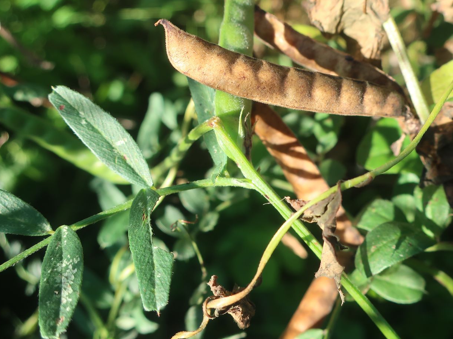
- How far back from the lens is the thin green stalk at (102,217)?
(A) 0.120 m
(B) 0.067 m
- A
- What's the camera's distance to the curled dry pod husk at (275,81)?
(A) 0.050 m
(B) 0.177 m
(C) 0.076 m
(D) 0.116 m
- D
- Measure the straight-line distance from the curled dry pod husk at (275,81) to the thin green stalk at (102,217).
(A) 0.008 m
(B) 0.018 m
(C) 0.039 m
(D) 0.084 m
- C
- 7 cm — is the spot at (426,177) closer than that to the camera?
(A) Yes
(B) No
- B
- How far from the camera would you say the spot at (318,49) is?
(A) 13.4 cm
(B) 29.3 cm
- A
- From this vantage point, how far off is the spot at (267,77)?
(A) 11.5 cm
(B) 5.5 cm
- A
